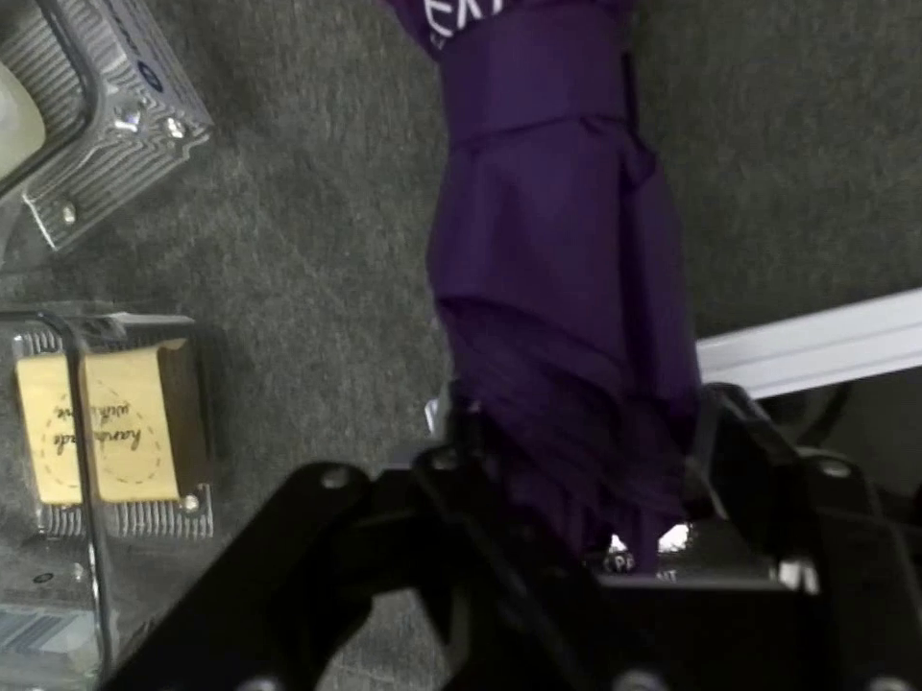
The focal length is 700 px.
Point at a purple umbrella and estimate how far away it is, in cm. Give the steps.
Location: (553, 252)
Opposite edges: (435, 297), (681, 261)
Apparent span = √((681 - 435)² + (297 - 261)²) = 249 px
Actual span ≈ 5.7 cm
Distance = focal length · actual span / apparent span = 700 · 5.7 / 249 = 16.0 cm
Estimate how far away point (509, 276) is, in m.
0.149
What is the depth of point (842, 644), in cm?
7.5
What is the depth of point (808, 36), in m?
0.198
